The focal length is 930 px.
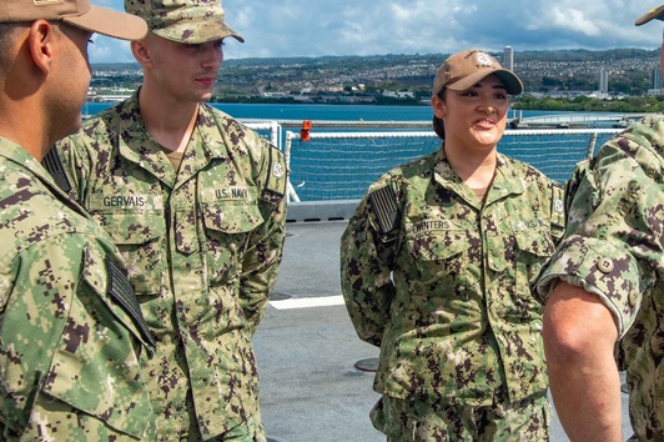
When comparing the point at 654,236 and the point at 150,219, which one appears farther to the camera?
the point at 150,219

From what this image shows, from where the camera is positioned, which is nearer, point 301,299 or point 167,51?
point 167,51

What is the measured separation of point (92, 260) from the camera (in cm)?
160

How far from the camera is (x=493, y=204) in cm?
337

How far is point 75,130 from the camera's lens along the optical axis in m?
1.85

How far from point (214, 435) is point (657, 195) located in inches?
69.3

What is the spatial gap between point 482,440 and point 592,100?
24.6 m

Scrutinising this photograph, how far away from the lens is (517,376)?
318 cm

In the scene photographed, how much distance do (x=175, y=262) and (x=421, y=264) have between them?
845 millimetres

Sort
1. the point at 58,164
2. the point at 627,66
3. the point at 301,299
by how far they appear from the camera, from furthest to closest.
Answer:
the point at 627,66, the point at 301,299, the point at 58,164

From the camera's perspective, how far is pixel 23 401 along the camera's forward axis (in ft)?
4.95

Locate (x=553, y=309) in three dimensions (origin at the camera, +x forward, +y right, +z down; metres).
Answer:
(1.75, 0.42, 0.17)

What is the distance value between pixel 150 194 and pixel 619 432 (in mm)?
1861

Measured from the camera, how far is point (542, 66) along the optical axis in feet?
106

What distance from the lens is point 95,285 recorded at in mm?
1576

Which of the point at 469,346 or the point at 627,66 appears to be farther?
the point at 627,66

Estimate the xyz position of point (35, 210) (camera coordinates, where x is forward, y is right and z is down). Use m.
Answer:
(1.59, -0.48, -0.02)

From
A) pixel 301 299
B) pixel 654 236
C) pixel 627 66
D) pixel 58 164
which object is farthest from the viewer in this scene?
pixel 627 66

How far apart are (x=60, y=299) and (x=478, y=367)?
6.26 ft

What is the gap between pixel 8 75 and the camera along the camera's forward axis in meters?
1.73

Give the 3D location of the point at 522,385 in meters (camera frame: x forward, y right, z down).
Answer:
(3.19, 0.66, 0.57)

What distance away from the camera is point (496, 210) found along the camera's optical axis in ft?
11.0

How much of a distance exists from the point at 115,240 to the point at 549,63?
97.7ft
